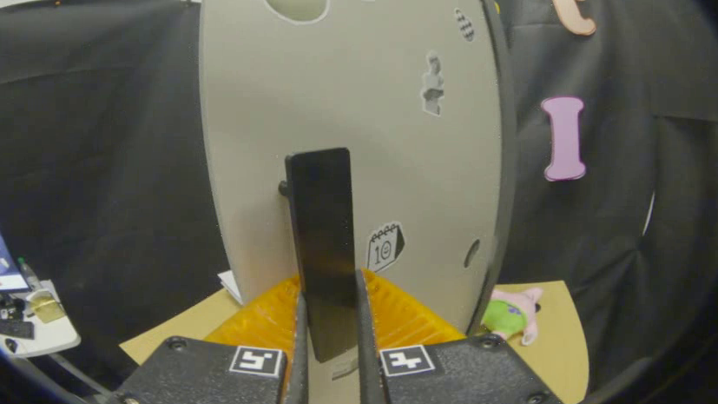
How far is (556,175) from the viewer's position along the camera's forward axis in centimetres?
75.3

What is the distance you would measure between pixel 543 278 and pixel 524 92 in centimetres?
79.5

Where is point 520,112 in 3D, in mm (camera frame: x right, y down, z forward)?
(524, -297, 735)

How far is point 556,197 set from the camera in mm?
782

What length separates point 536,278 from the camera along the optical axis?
90.8cm

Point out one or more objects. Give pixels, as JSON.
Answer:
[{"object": "yellow-orange mat", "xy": [411, 321]}, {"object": "small white table", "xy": [43, 334]}, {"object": "pale grey shoe cabinet door", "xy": [354, 108]}, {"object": "tan floor board", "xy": [559, 343]}]

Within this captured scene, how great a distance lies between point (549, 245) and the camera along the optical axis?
0.85 m

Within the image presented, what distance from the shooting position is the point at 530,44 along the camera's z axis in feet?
2.05

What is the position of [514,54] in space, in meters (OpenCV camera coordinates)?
(0.519, -0.503, 0.664)

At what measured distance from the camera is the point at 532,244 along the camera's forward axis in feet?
2.87

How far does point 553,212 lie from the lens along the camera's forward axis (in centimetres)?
80.4

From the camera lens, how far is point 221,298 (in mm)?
841
